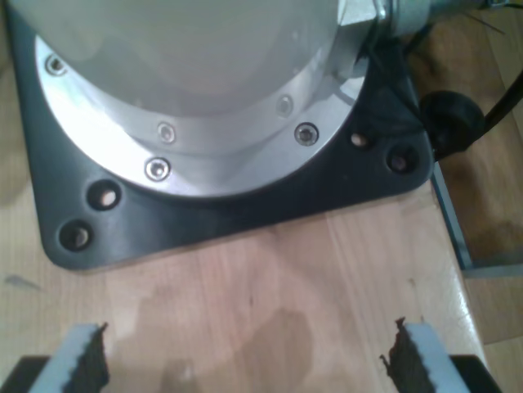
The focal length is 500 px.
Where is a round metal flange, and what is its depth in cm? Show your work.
Pixel: (213, 159)
Edge pixels: (52, 112), (335, 134)
Apparent size = √((335 − 52)² + (134 − 112)²) = 284 px
Physical size ≈ 10.2 cm
Depth = focal length × physical size ÷ apparent size = 500 × 10.2 ÷ 284 = 18.0 cm
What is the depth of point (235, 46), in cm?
11.4
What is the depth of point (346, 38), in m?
0.157
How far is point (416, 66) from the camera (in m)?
1.035
